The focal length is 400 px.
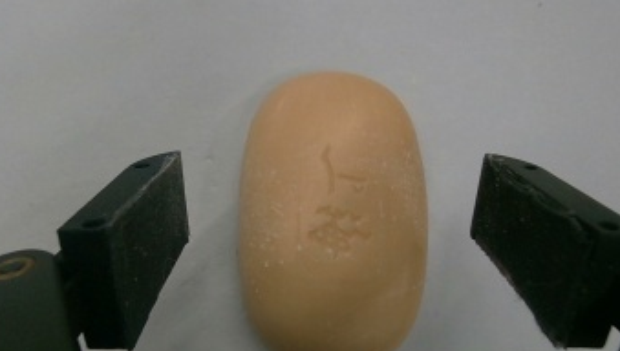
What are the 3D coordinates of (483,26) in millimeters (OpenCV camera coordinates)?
(72, -62, 167)

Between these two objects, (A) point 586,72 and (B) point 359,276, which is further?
(A) point 586,72

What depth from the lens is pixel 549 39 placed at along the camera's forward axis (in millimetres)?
169

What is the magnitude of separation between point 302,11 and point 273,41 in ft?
0.059

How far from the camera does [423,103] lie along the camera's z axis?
155mm

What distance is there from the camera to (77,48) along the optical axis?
0.478 feet

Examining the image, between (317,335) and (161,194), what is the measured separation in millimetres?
57

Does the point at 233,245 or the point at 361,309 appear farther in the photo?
the point at 233,245

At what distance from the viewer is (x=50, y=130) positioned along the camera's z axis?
137 millimetres

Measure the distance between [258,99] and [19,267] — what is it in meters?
0.097

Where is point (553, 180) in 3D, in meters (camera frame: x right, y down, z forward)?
(0.053, 0.001, 0.087)

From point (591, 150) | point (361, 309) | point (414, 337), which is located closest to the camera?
point (361, 309)

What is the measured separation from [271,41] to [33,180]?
98 millimetres

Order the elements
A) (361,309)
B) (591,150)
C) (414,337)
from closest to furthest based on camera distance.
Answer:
(361,309)
(414,337)
(591,150)

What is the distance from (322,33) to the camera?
15.8 centimetres

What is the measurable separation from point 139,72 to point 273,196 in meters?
0.074

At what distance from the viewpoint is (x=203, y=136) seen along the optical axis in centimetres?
14.3

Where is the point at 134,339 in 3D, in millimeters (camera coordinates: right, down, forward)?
(-34, 32, 76)

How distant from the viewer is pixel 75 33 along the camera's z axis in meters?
0.147

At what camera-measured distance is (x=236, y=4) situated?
157mm

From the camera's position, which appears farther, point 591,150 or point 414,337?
point 591,150

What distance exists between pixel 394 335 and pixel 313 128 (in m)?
0.065

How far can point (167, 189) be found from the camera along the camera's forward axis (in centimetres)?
9.3
